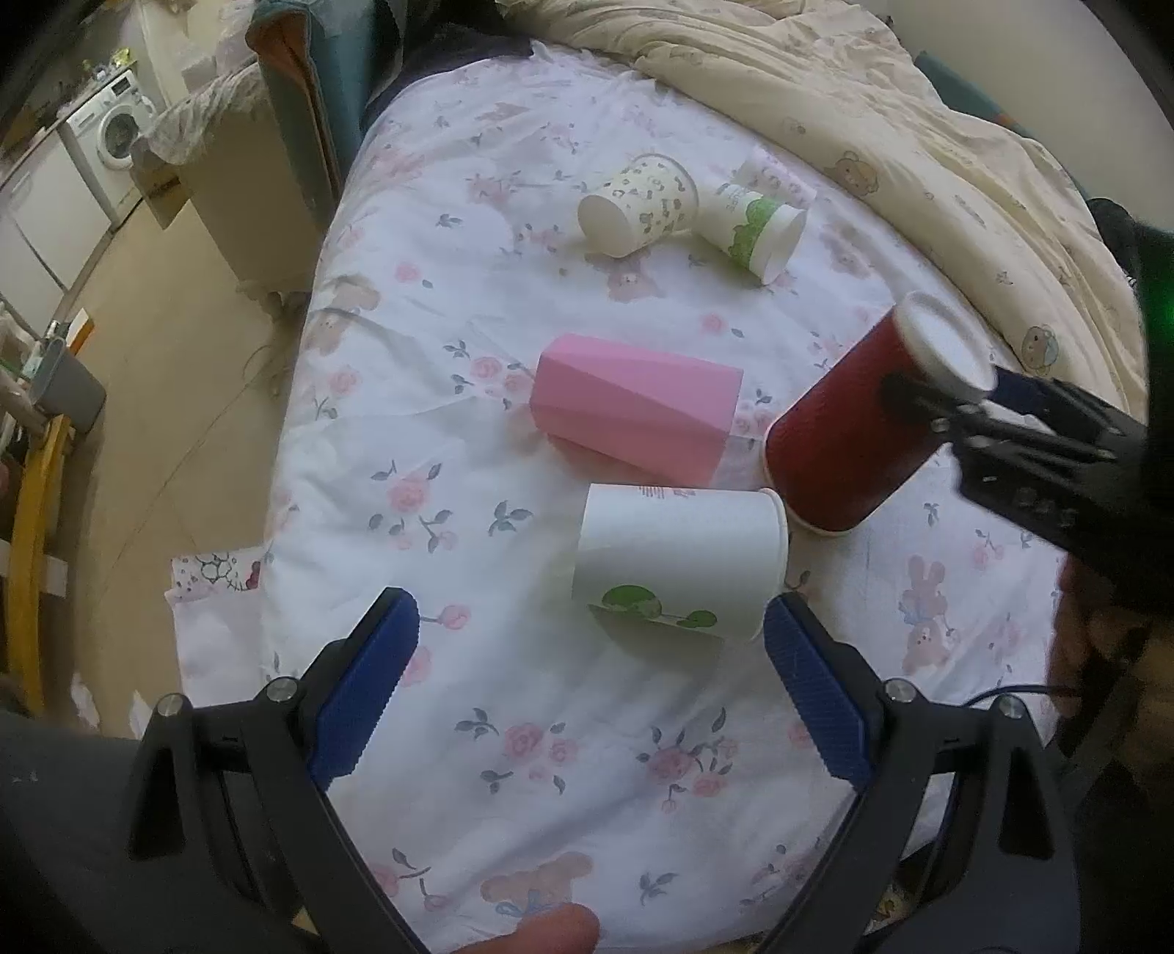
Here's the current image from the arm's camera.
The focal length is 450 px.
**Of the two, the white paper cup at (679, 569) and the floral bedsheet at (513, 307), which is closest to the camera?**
white paper cup

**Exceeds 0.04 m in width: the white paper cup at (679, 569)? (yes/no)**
Yes.

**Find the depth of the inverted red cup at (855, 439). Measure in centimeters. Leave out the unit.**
18.6

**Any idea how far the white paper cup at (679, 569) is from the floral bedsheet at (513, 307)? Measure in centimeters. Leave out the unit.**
20.1

